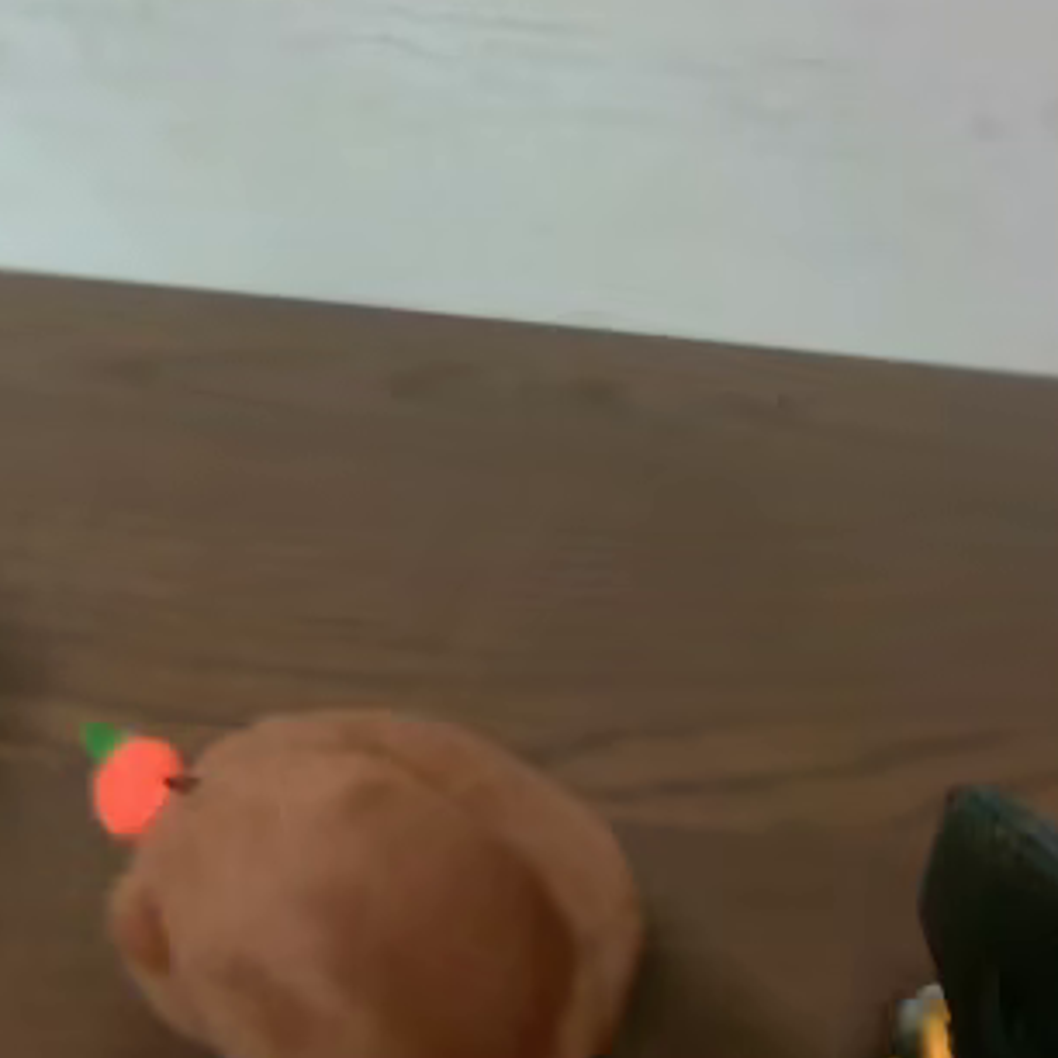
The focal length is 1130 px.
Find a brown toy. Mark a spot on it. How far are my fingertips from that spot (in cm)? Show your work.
Where the fingertips would meet: pixel (378, 867), depth: about 9.5 cm
Brown toy: pixel (378, 924), depth: about 19.5 cm
Forward = object depth - fingertip depth = 19.5 - 9.5 = 10.0 cm
Right of the fingertips: about 0.0 cm
Down from the fingertips: about 4.7 cm
Total distance = sqrt(forward^2 + right^2 + down^2) = sqrt(10.0^2 + 0.0^2 + 4.7^2) = 11.0 cm
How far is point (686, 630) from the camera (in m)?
0.397
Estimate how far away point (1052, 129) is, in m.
0.543
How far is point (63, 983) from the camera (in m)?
0.262
